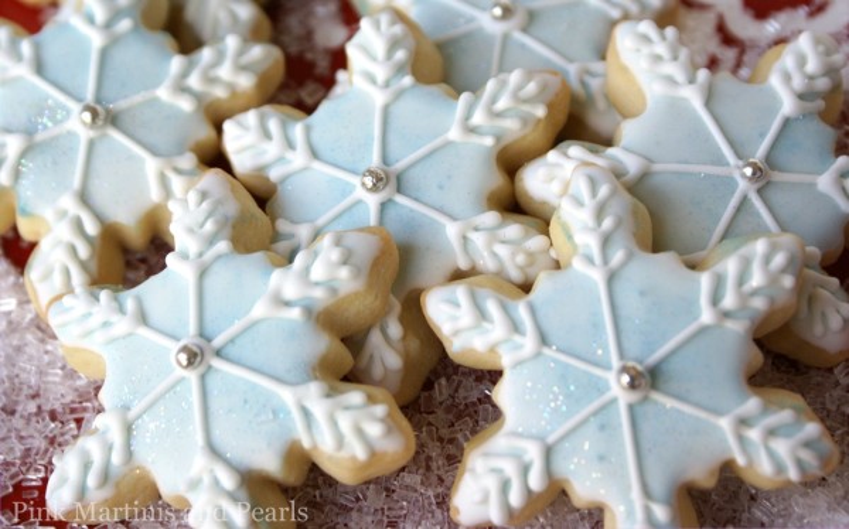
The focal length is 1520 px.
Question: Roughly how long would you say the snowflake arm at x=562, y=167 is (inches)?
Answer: The object referred to as the snowflake arm at x=562, y=167 is roughly 1.2 in long.

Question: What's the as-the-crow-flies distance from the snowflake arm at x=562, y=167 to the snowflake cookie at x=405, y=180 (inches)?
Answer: The distance from the snowflake arm at x=562, y=167 to the snowflake cookie at x=405, y=180 is 1.5 in.

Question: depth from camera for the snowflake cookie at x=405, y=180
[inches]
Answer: Along the camera's viewing axis, the snowflake cookie at x=405, y=180 is 14.2 in out.

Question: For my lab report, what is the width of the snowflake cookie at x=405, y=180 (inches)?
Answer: A grasp on the snowflake cookie at x=405, y=180 requires a jaw opening of about 3.1 in.

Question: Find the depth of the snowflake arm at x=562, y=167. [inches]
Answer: Along the camera's viewing axis, the snowflake arm at x=562, y=167 is 14.0 in out.

